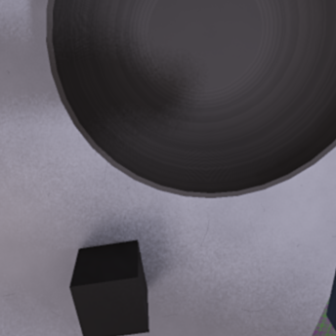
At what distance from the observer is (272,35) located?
0.813 ft

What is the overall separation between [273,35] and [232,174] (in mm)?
86

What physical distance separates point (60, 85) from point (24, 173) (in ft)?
0.31

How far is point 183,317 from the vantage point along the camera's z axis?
1.075 ft

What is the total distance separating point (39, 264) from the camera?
301mm

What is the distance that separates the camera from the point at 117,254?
0.935 ft

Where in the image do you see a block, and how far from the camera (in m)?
(111, 291), 0.261 m

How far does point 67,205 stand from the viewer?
0.28m

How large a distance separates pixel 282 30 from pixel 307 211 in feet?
0.41

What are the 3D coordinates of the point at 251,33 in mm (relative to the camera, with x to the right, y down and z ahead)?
(49, -79, 247)

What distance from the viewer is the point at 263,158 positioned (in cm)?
24.4

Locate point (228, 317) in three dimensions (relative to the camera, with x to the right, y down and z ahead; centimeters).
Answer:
(4.6, 11.6, 33.0)

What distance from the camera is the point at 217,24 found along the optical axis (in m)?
0.24

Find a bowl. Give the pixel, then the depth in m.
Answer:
(220, 45), 0.249 m

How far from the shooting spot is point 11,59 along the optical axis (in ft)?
0.81
